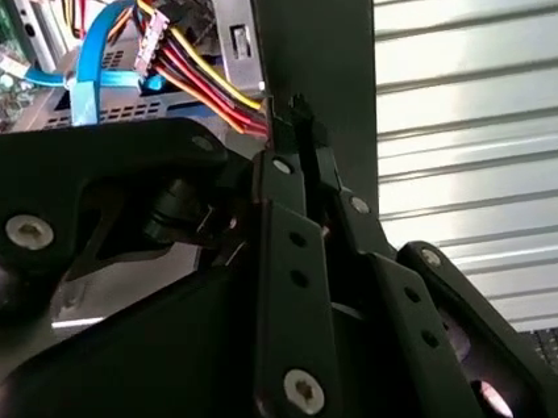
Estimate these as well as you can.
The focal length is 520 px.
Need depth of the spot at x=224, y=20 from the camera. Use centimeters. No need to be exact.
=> 16
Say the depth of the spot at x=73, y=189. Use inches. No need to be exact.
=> 3
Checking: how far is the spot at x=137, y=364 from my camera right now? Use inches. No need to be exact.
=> 3
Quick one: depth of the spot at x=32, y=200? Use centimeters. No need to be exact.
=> 7
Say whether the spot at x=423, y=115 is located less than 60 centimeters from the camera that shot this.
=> Yes.
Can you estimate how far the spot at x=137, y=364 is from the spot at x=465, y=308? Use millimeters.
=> 74
